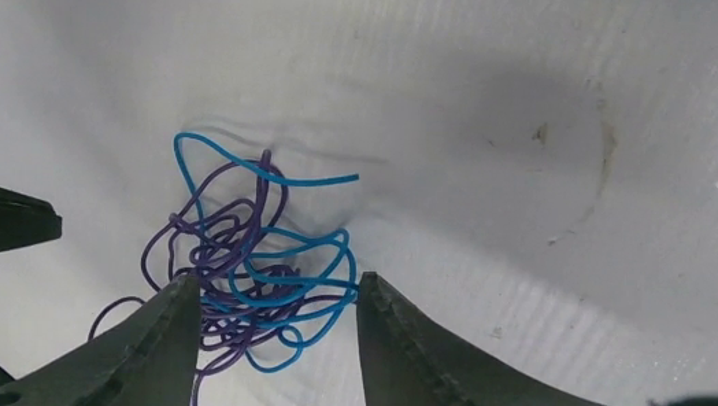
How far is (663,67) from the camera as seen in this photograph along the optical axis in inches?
5.80

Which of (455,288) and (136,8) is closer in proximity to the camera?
(455,288)

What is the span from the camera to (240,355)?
226mm

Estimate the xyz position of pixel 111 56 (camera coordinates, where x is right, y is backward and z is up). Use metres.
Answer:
(-0.097, -0.219, 0.057)

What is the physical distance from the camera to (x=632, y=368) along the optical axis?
169 millimetres

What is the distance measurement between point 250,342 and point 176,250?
0.049 m

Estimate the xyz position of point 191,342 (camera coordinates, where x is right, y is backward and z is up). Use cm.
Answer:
(-3.7, -12.5, -3.0)

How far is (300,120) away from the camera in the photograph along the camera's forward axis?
0.192 meters

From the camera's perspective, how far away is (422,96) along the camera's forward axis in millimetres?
173

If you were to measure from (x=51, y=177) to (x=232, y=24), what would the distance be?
5.00 inches

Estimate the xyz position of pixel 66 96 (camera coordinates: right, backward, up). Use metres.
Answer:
(-0.125, -0.237, 0.046)

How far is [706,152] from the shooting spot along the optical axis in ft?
0.487

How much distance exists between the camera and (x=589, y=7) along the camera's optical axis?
0.150 meters

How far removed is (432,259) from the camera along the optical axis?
0.186 meters

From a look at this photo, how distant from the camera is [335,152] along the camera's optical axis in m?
0.190

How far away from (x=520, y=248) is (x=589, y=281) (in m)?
0.020

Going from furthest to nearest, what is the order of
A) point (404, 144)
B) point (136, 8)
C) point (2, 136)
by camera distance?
1. point (2, 136)
2. point (136, 8)
3. point (404, 144)

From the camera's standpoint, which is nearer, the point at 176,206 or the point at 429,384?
the point at 429,384

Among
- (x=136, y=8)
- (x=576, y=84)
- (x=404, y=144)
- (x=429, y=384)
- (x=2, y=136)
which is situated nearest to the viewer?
(x=429, y=384)

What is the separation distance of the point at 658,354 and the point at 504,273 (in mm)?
43

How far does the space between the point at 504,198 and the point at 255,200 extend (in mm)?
86

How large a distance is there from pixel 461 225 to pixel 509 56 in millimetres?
49
